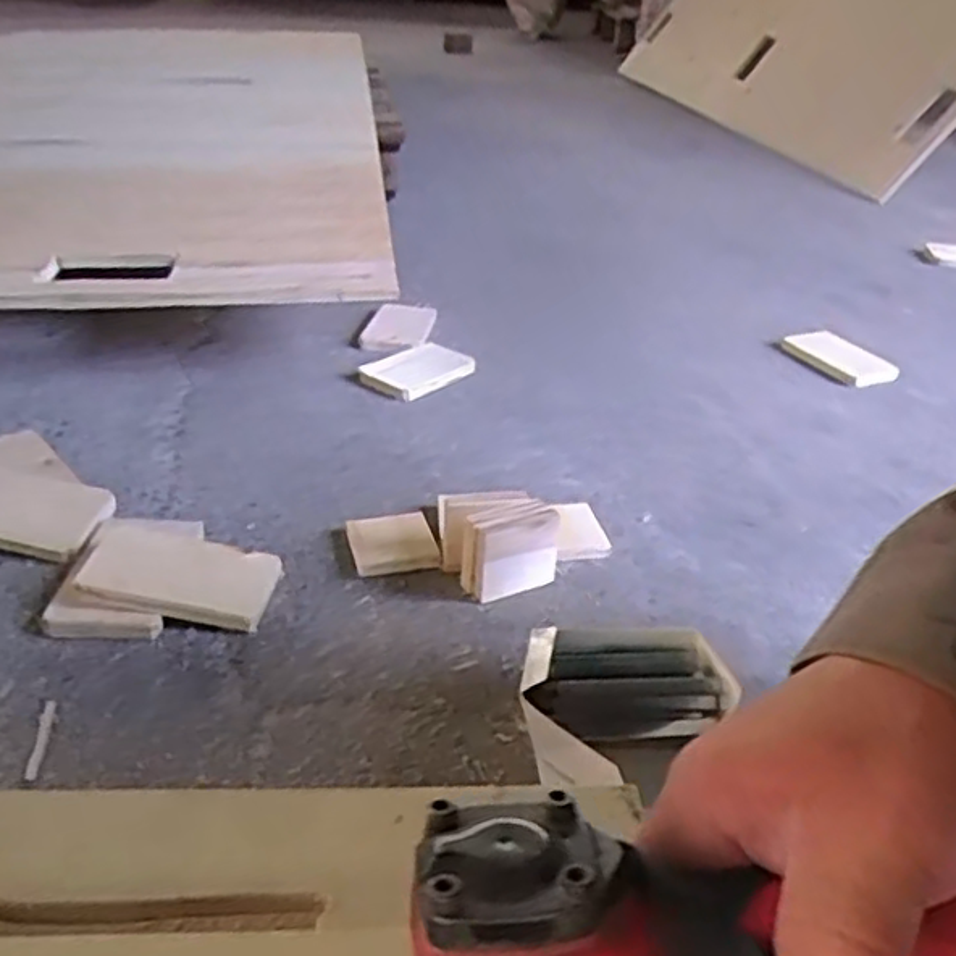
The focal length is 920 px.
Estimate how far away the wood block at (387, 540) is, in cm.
85.2
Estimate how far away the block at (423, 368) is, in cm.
116.3
